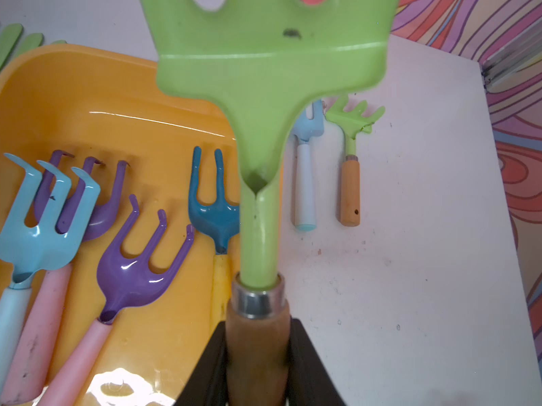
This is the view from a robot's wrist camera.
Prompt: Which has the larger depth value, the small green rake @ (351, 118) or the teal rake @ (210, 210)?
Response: the small green rake

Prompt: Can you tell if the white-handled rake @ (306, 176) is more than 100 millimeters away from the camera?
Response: yep

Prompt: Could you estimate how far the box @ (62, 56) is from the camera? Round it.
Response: 21 centimeters

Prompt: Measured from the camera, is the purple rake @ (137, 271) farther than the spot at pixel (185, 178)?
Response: nope

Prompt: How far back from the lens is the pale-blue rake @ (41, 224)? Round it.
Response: 20 centimeters

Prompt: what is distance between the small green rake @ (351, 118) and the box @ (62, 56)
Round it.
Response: 33 centimeters

